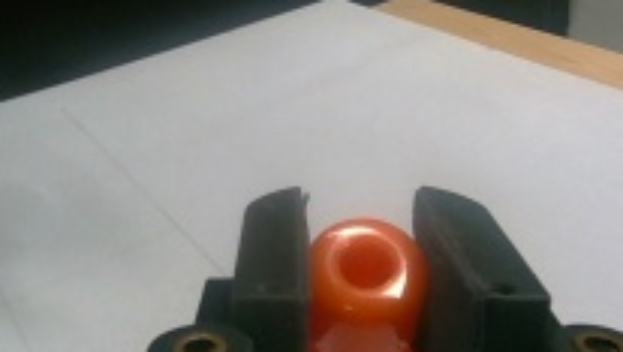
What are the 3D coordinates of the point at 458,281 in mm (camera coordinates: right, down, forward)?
(18, 13, 80)

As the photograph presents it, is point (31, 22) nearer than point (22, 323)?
No

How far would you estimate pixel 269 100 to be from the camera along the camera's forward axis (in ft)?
1.56

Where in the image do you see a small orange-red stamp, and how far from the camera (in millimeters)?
(362,323), 91 millimeters

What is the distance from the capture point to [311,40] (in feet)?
1.86

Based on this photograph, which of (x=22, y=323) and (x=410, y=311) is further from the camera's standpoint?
(x=22, y=323)

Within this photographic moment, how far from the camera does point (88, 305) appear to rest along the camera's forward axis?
0.30m

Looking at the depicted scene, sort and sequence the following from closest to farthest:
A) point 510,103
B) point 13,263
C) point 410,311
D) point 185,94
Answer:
point 410,311 < point 13,263 < point 510,103 < point 185,94

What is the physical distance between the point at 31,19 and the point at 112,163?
0.39 metres

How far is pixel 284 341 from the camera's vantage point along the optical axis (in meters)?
0.07

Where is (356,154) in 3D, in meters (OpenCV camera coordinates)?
(0.027, -0.012, 0.399)

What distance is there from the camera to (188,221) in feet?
1.16

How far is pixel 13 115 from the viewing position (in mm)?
483

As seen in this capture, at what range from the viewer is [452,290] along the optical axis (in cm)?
8.1

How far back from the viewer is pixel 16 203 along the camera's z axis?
38.4 cm

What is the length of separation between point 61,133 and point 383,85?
23.1 centimetres

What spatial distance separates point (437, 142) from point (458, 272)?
1.077 ft

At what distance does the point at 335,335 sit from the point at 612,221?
10.63 inches
